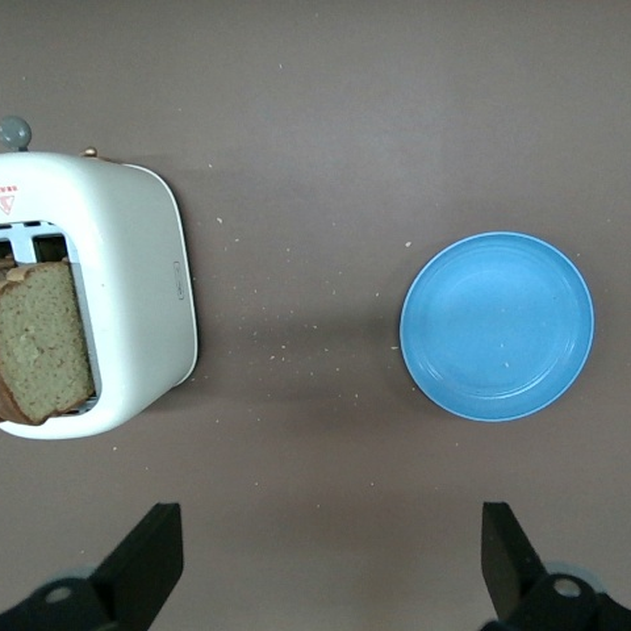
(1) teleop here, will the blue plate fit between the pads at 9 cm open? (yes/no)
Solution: no
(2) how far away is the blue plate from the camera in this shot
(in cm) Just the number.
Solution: 54.0
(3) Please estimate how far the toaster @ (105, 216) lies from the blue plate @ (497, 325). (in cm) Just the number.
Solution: 38.0
